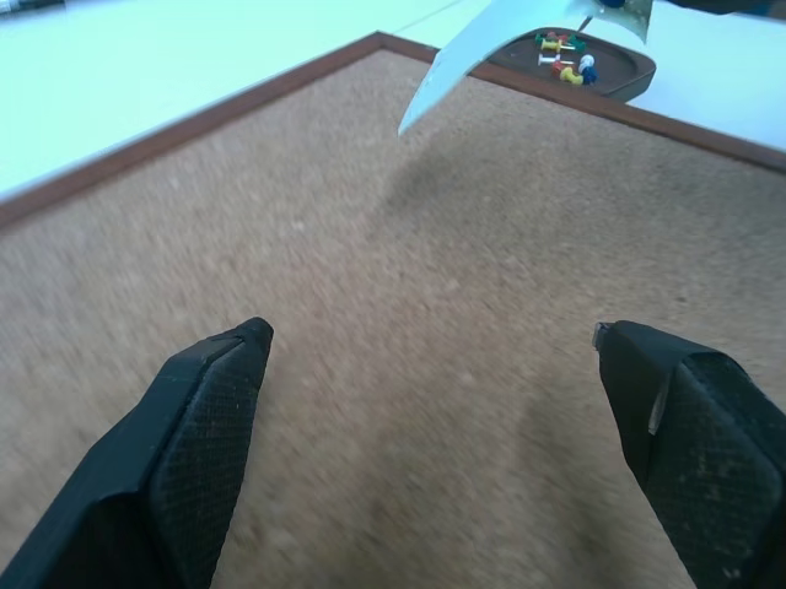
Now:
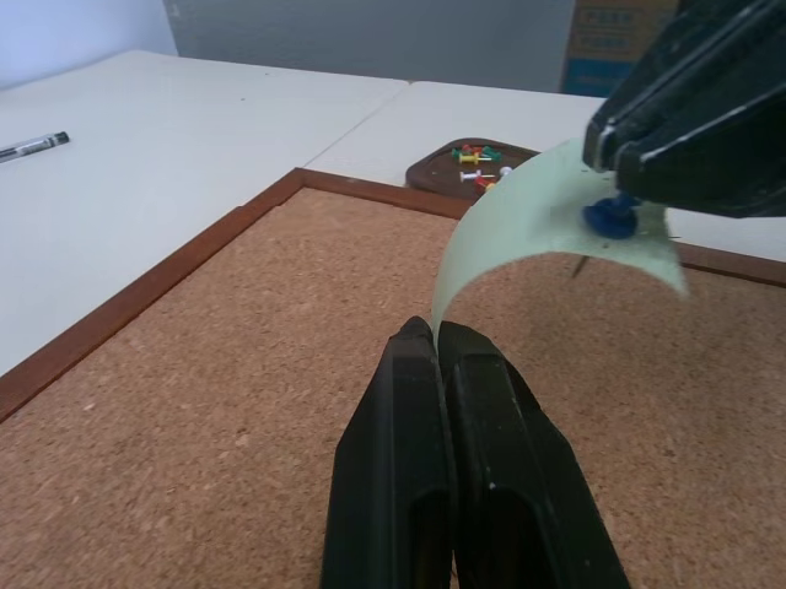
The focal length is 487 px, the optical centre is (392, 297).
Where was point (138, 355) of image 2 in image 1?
[219, 156]
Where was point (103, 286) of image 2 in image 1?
[193, 107]
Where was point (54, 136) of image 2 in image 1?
out of view
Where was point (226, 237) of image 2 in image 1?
[307, 78]
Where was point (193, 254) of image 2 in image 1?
[275, 87]
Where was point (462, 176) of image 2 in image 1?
[540, 59]
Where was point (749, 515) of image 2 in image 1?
[737, 353]
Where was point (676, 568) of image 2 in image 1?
hidden
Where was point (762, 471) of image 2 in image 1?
[763, 326]
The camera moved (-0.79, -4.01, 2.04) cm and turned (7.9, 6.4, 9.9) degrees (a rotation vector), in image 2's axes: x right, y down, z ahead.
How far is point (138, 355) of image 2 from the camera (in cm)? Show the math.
In image 1: (219, 156)
Lens distortion: small
Without the rotation = (219, 156) rotated by (-7.9, -6.4, -9.9) degrees = (144, 258)
Disparity in y = 258 - 355 = -97 px
Pixels from centre = 258 - 297 = -39 px
Depth = (focal length · move down - pixels from centre · move ahead) / disparity = (487 · (-4.01) - (-39) · 2.04) / (-97) = (-1952.87 - (-79.56)) / (-97) = -1873.31 / (-97) = 19.3 cm
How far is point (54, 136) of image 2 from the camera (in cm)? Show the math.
In image 1: out of view, so can't triangulate
Depth ≈ 38.7 cm
